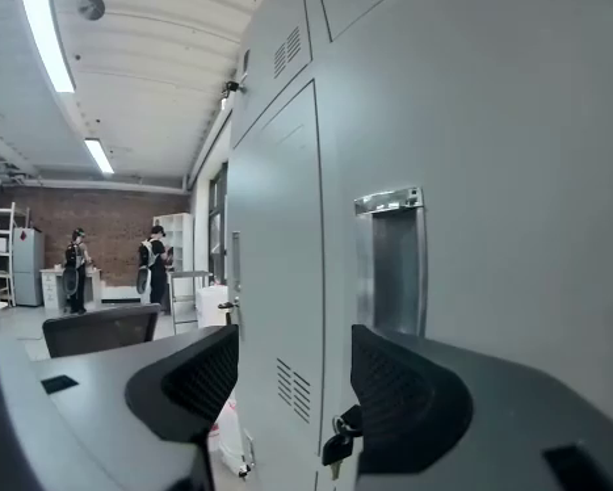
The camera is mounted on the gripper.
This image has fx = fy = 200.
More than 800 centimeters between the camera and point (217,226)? No.
